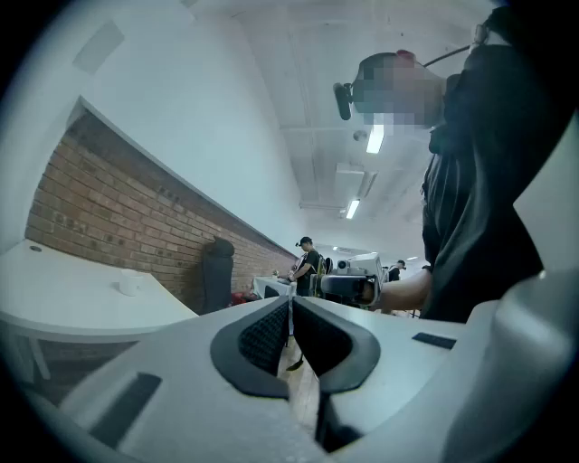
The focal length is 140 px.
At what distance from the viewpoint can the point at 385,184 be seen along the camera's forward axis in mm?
2468

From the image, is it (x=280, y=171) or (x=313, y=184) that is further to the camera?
(x=313, y=184)

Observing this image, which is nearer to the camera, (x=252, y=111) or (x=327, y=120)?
(x=252, y=111)

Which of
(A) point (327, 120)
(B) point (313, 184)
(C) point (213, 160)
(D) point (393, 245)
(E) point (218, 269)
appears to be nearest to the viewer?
(C) point (213, 160)

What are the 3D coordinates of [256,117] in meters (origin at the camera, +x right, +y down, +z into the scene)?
(-0.385, -1.317, 1.312)

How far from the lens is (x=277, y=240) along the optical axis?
2433 mm

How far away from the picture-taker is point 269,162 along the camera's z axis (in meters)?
1.790

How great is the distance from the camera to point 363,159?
6.960ft

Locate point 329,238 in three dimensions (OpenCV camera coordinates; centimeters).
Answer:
(130.7, 29.2, 431.5)

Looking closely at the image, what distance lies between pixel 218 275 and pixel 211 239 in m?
0.353

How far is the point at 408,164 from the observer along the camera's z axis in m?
1.860

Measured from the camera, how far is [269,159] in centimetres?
177.9

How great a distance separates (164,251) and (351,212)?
366.5 centimetres

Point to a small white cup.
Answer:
(128, 283)

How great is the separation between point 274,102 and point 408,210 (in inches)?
154.57

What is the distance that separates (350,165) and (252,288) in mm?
2577

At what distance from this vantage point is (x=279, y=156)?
2.055 meters

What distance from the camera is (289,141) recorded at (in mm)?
2123
